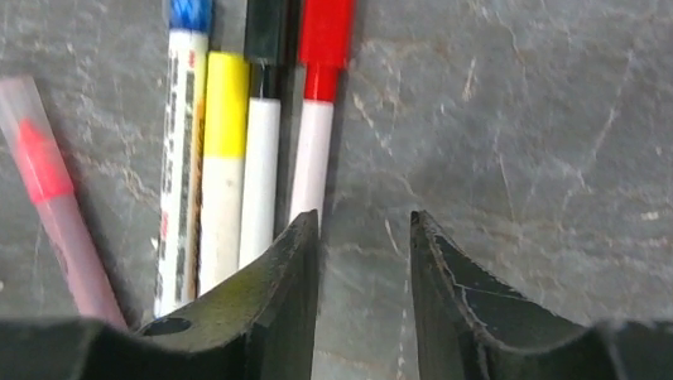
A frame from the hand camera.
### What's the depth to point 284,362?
About 8.8 centimeters

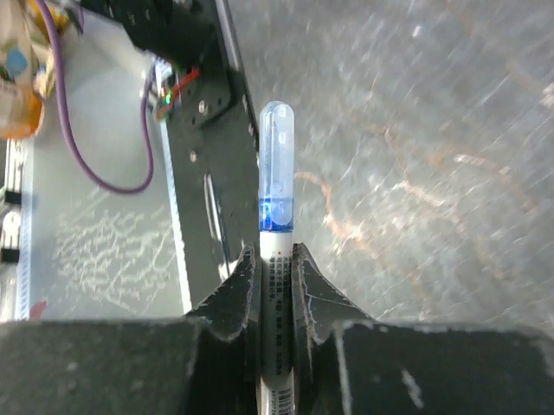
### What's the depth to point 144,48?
About 37.0 centimeters

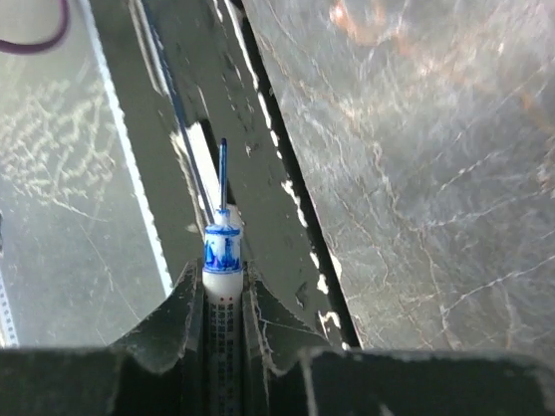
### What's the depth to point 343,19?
About 18.5 centimeters

